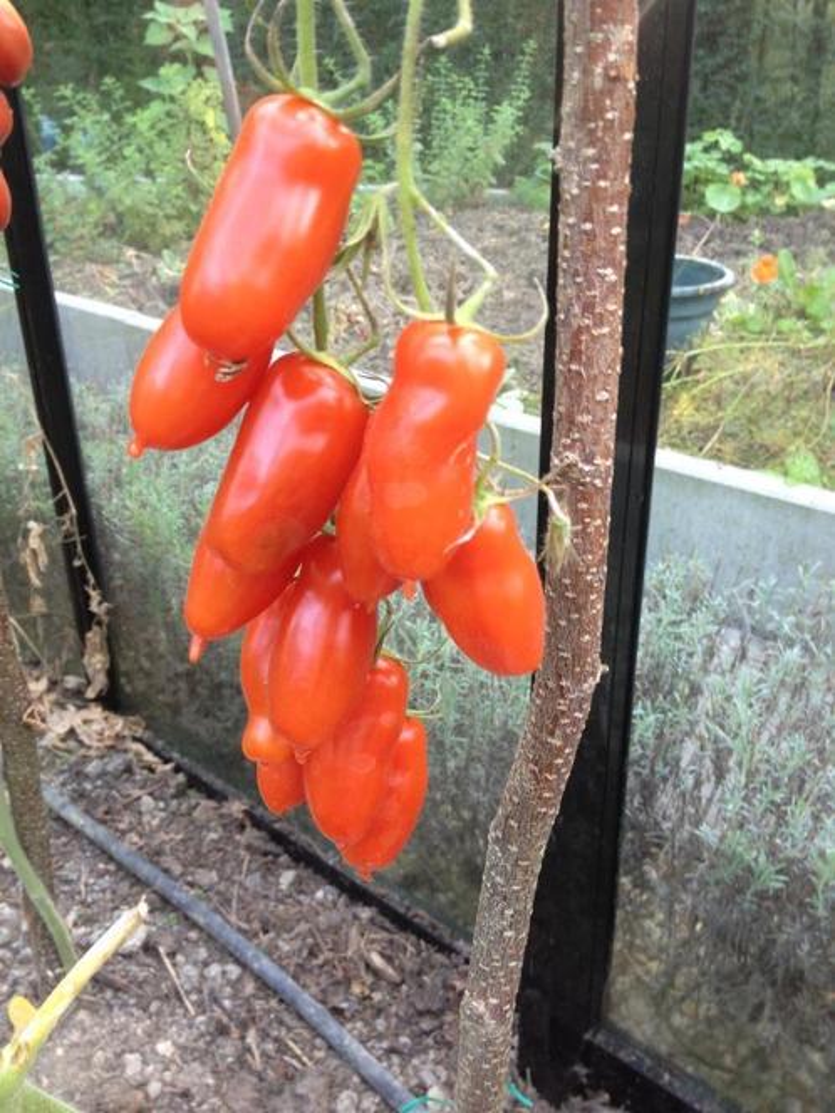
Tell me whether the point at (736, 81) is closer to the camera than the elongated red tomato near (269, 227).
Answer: no
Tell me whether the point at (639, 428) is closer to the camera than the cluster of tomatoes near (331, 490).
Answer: no
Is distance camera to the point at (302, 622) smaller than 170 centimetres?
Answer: yes
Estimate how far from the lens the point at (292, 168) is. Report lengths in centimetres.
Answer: about 62.0 centimetres
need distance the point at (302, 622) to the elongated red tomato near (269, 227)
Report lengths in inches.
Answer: about 6.7 inches
